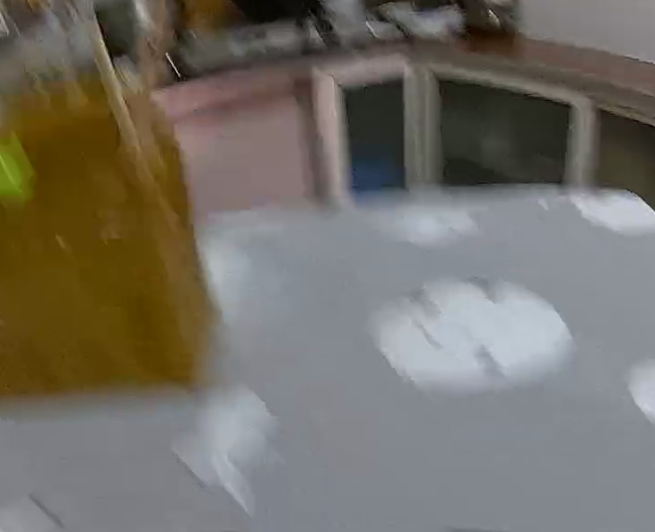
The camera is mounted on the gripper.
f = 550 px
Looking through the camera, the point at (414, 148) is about 159.4 cm away.
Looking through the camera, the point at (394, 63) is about 145.6 cm away.
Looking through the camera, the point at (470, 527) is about 20.3 cm away.
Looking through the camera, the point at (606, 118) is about 108.7 cm away.
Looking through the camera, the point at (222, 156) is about 131.7 cm away.
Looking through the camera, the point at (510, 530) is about 19.8 cm away.
